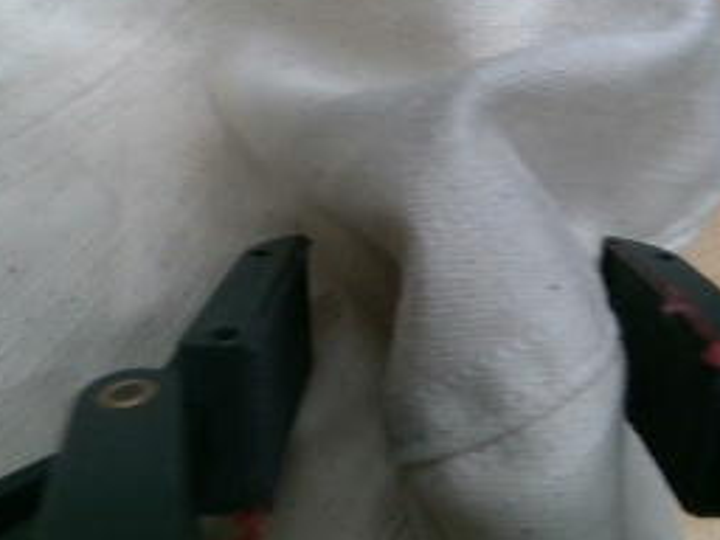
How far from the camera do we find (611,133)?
103 millimetres

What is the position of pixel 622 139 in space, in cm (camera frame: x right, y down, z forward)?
(4.7, -2.3, 10.6)

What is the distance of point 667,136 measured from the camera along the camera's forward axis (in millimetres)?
113

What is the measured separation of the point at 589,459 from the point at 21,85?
4.50 inches

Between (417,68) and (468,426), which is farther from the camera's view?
(417,68)

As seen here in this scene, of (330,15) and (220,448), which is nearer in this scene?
(220,448)

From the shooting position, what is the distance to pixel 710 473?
7.2 centimetres

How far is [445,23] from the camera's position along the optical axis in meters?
0.11

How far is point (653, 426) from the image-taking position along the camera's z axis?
8.2 centimetres

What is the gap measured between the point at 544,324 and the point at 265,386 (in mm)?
35

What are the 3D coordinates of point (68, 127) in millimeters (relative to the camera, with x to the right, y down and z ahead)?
(-53, -26, 114)

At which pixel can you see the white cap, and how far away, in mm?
[82, 125], 115 mm

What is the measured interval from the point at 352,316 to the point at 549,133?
0.141 feet

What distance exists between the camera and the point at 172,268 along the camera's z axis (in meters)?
0.11

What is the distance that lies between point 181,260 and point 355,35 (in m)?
0.05

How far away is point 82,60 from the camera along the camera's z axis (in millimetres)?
120

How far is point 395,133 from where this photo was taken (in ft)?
0.29
